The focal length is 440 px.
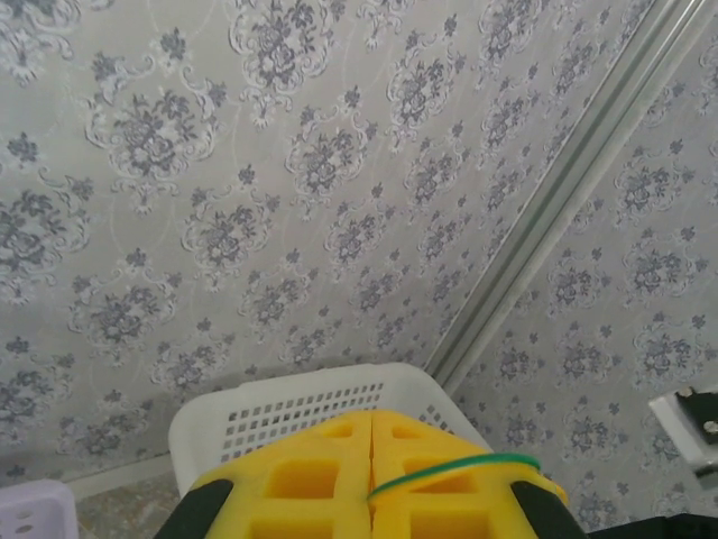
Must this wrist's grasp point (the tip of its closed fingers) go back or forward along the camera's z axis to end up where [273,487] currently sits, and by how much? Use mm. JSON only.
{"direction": "back", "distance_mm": 28}

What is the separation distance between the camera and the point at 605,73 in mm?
446

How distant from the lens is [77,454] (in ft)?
1.150

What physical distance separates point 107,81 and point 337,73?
5.14 inches

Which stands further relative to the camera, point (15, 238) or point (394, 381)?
point (394, 381)

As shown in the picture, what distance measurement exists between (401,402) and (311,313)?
0.139 meters

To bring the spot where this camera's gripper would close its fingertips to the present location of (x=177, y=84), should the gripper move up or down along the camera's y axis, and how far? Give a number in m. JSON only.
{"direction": "up", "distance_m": 0.132}

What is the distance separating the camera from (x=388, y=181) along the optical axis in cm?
36.2

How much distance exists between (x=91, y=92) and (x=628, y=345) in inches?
20.50

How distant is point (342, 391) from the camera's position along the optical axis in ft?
1.366

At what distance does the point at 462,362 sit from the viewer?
24.48 inches

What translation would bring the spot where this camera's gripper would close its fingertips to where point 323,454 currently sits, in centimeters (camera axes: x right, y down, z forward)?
(-0.8, -0.5, -2.2)

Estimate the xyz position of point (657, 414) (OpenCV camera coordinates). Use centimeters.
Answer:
(15.0, 7.4, 22.3)

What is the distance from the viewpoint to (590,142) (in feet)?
1.536

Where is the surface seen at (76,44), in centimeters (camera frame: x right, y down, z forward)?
(-12.9, -10.1, 19.6)

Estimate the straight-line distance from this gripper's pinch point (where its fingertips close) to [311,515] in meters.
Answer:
0.036

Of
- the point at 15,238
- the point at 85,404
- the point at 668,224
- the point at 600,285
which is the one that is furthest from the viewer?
the point at 600,285

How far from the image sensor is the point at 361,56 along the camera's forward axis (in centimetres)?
27.9

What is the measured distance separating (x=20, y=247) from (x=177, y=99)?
11.6 centimetres

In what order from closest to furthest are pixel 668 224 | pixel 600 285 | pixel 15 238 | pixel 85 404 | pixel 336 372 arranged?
pixel 15 238, pixel 85 404, pixel 336 372, pixel 668 224, pixel 600 285

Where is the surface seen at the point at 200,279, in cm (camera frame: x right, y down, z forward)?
(-11.7, 0.6, 31.4)

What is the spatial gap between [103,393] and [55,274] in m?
0.118

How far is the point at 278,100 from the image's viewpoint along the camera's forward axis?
10.47 inches

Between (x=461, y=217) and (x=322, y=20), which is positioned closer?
(x=322, y=20)

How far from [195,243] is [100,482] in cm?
22.6

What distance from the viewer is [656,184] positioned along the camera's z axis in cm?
44.8

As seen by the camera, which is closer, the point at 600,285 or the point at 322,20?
the point at 322,20
